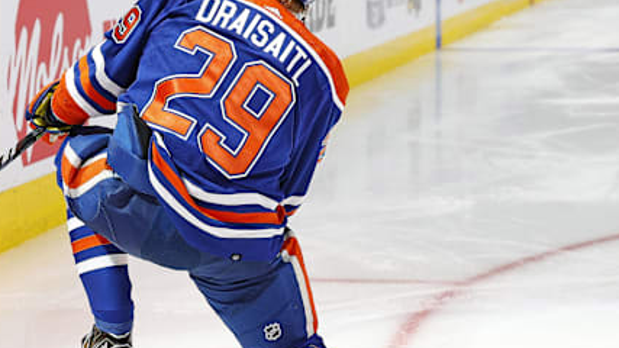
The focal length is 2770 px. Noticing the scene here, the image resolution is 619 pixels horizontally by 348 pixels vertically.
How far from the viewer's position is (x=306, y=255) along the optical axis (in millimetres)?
8510

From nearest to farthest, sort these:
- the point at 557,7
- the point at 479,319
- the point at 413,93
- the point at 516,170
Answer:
the point at 479,319 → the point at 516,170 → the point at 413,93 → the point at 557,7

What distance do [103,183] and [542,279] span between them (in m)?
2.89

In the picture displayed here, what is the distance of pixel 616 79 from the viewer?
16.6 meters

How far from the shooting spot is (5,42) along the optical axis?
8735mm

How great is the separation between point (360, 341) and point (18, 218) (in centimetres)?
241

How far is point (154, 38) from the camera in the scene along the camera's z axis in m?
5.18

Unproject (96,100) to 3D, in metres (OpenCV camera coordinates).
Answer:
(-0.42, -0.14, 5.41)

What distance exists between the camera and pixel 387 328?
6.93 meters

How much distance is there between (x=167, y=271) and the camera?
8.05 meters

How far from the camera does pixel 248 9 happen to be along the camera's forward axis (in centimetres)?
503

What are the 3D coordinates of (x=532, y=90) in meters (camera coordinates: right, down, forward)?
(1.26, -0.47, 15.69)

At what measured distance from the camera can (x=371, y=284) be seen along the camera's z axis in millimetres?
7786

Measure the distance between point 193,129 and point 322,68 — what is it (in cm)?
27

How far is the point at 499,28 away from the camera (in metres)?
23.0

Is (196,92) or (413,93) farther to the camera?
(413,93)

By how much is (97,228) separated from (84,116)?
0.96 feet

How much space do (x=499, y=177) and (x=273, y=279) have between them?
5.54 metres

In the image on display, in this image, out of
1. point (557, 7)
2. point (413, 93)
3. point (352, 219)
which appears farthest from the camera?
point (557, 7)

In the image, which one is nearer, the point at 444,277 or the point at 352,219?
the point at 444,277

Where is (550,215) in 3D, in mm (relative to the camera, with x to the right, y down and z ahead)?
(826, 142, 9514)

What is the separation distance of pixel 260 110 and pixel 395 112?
30.5 ft

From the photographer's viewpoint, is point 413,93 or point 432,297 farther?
point 413,93
